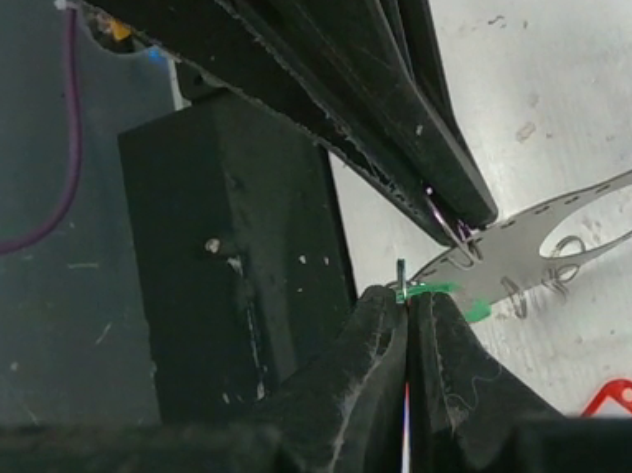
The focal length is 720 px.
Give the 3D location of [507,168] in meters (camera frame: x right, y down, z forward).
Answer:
(0.096, -0.034, 0.351)

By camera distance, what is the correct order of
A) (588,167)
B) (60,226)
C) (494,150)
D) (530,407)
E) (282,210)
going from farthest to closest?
(60,226) → (282,210) → (494,150) → (588,167) → (530,407)

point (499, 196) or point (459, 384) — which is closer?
point (459, 384)

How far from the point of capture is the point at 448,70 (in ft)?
1.216

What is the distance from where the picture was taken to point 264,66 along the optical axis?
0.143 metres

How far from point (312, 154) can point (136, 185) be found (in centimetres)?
12.1

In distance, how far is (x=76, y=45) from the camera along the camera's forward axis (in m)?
0.496

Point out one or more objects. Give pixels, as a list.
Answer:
- green tag [477,312]

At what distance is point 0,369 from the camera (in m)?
0.502

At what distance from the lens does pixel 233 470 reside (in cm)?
4.1

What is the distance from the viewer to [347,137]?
151 millimetres

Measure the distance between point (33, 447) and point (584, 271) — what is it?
0.325 meters

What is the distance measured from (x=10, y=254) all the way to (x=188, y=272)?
0.481 ft

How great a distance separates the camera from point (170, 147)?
17.69 inches

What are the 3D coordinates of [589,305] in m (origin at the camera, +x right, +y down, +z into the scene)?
(0.130, 0.033, 0.326)

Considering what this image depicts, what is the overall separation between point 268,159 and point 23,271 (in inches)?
7.62

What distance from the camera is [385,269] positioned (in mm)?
378

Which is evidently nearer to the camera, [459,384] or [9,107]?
[459,384]
